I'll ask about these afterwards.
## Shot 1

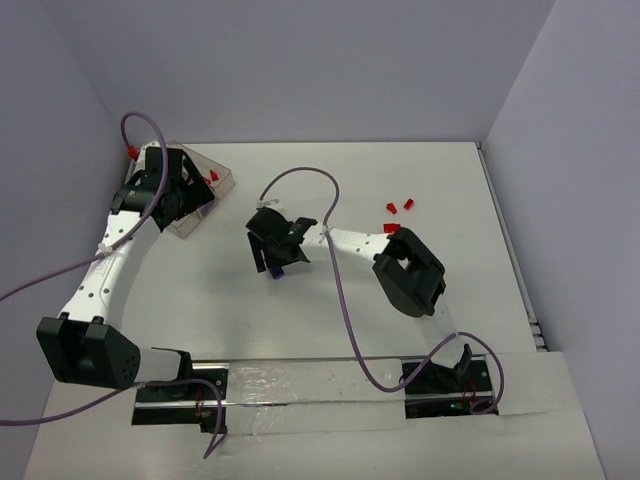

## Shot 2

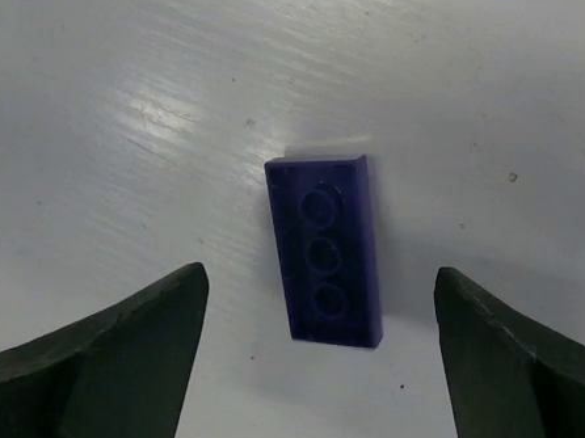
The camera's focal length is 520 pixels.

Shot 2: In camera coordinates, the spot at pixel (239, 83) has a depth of 16.9 cm.
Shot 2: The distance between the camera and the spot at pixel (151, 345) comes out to 11.3 cm.
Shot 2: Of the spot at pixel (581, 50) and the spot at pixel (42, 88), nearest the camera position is the spot at pixel (581, 50).
